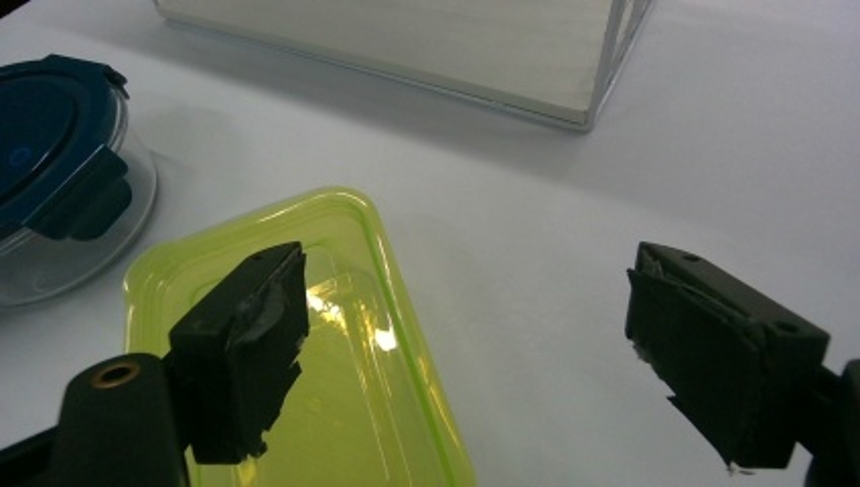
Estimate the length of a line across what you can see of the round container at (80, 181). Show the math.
True size ≈ 12.7 cm
Opposite edges: (78, 59), (78, 283)
Size in the image = 283 - 59 = 224 px
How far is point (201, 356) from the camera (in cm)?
6.5
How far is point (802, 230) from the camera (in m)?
0.216
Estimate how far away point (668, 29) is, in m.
0.305
